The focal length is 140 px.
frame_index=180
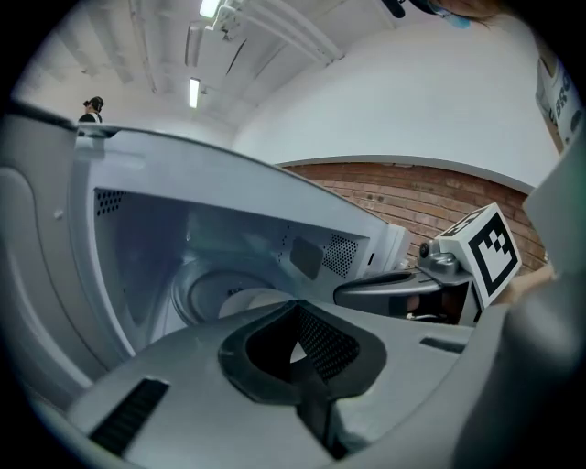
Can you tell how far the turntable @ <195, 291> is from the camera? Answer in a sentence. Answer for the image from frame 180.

It's 0.206 metres away.

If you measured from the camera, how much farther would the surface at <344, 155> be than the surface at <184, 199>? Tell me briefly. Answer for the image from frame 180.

by 0.798 metres

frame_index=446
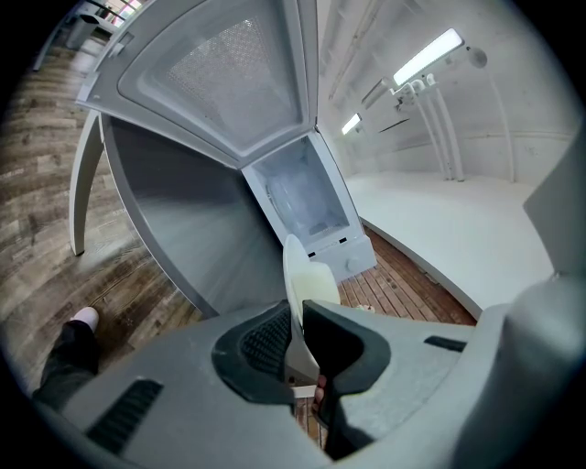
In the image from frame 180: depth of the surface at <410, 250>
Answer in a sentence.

I'd estimate 0.625 metres.

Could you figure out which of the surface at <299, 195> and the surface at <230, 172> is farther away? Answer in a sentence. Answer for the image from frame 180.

The surface at <299, 195> is further.

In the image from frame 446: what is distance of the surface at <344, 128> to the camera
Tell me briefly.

Somewhere near 3.267 metres.

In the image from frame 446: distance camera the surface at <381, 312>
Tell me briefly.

Roughly 0.694 metres.

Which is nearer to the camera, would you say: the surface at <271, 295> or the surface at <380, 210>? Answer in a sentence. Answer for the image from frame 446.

The surface at <271, 295> is closer to the camera.

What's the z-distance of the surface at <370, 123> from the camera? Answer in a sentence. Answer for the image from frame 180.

The camera is 0.705 metres from the surface at <370, 123>.

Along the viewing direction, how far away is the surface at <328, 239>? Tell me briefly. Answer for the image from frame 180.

0.261 metres, roughly.

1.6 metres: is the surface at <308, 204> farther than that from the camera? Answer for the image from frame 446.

No

